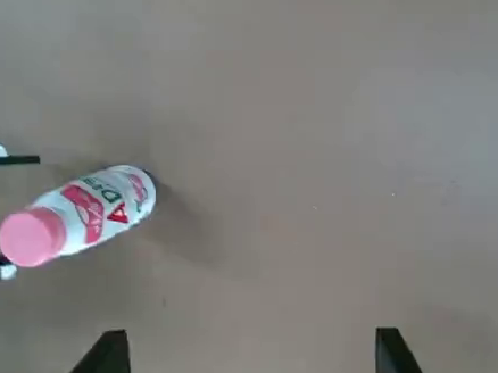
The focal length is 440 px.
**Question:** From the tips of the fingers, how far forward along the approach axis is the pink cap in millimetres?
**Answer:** about 144 mm

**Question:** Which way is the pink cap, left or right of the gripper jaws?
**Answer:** left

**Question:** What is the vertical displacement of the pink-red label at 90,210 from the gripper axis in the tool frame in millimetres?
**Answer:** up: 8 mm

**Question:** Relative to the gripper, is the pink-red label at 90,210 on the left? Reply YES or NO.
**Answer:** YES

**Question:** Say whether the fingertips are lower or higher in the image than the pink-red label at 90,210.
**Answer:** lower

